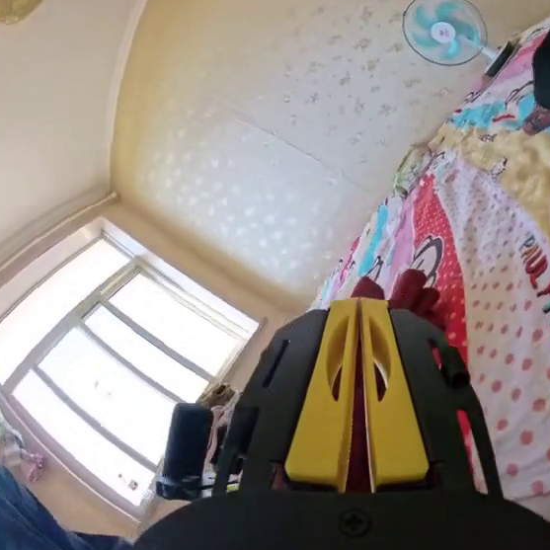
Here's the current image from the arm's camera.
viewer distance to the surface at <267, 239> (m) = 2.25
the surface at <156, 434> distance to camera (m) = 1.71
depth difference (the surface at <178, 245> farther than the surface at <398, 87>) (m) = 1.49
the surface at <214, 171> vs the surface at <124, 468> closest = surface at <124, 468>
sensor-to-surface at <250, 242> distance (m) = 2.35
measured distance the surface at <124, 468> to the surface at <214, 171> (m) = 2.20
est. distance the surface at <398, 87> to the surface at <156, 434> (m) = 2.65
